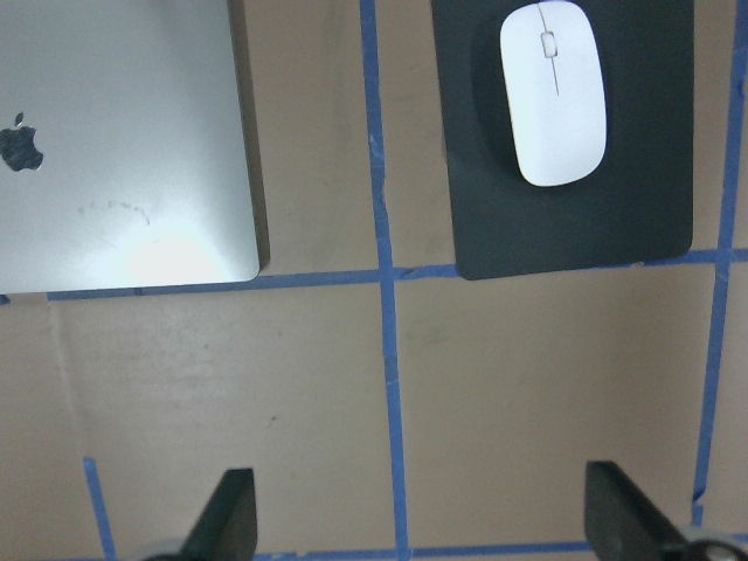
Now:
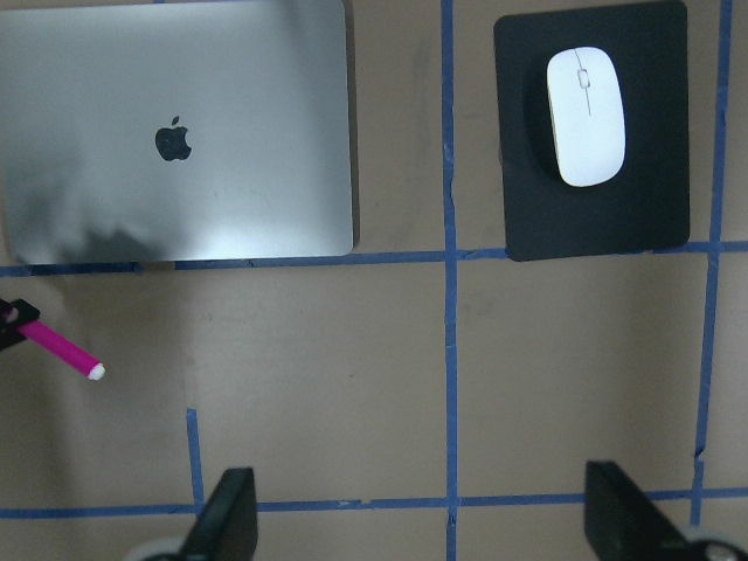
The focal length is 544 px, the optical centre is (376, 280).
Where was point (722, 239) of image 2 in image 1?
[735, 245]
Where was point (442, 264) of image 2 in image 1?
[376, 286]
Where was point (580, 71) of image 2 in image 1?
[544, 35]
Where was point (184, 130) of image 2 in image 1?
[31, 131]
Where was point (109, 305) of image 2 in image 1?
out of view
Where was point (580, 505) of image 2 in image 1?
[552, 555]
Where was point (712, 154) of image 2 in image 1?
[724, 137]
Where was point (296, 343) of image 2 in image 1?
[203, 383]
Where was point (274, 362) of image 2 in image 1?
[179, 406]
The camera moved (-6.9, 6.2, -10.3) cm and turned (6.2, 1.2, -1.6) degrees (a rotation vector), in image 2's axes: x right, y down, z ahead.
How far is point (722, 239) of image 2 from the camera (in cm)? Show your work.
In image 1: (735, 245)
Lens distortion: small
With the camera's turn undone = (735, 245) rotated by (-6.2, -1.2, 1.6) degrees = (719, 314)
Parallax in y = 314 − 239 = 75 px
Pixels from centre = 314 − 280 = 34 px
Depth = (focal length × move down − pixels from centre × move ahead) / parallax = (544 × 6.2 − 34 × (-10.3)) / 75 = (3372.8 − (-350.2)) / 75 = 3723 / 75 = 49.6 cm
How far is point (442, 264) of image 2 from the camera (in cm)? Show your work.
In image 1: (376, 286)
Lens distortion: small
With the camera's turn undone = (376, 286) rotated by (-6.2, -1.2, 1.6) degrees = (364, 345)
Parallax in y = 345 − 264 = 81 px
Pixels from centre = 345 − 280 = 65 px
Depth = (focal length × move down − pixels from centre × move ahead) / parallax = (544 × 6.2 − 65 × (-10.3)) / 81 = (3372.8 − (-669.5)) / 81 = 4042.3 / 81 = 49.9 cm
